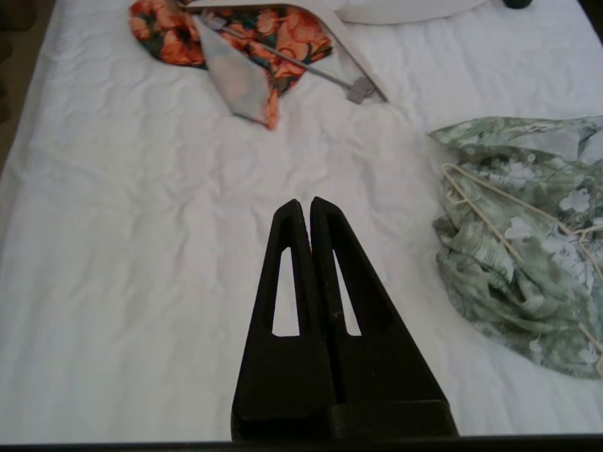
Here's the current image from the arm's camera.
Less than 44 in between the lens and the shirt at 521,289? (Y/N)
Y
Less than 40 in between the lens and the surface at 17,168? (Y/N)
Y
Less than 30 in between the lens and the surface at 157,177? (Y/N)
Y
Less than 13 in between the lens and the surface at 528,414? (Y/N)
N
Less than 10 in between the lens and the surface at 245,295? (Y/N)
N
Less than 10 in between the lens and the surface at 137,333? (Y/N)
N
